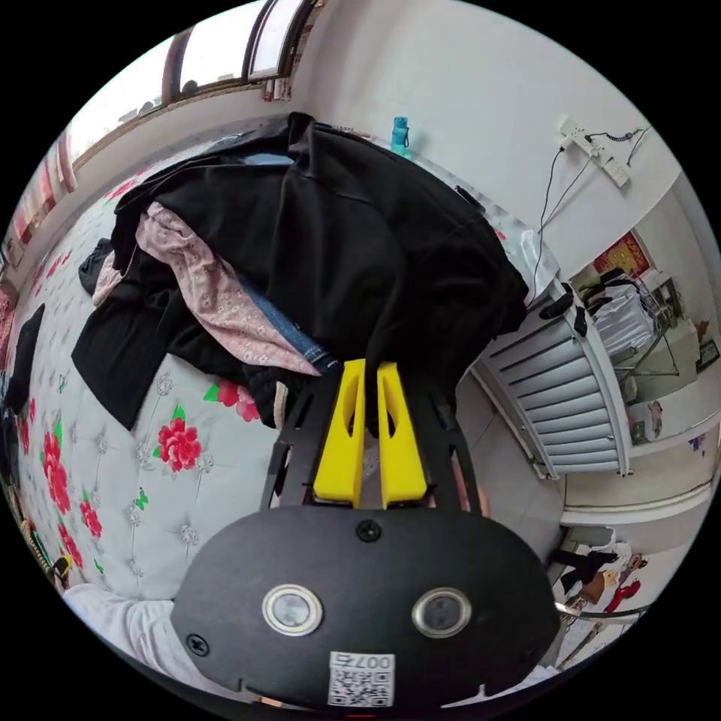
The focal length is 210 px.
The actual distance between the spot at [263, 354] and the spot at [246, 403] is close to 9.8 cm.
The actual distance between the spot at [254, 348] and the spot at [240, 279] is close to 10.9 cm.
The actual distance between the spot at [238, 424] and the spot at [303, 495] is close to 26.2 cm.
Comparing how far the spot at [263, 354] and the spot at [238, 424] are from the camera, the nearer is the spot at [263, 354].
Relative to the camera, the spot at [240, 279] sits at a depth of 25.1 cm.
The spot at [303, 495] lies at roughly 5.8 cm from the camera.
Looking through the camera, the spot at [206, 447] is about 24.0 cm away.
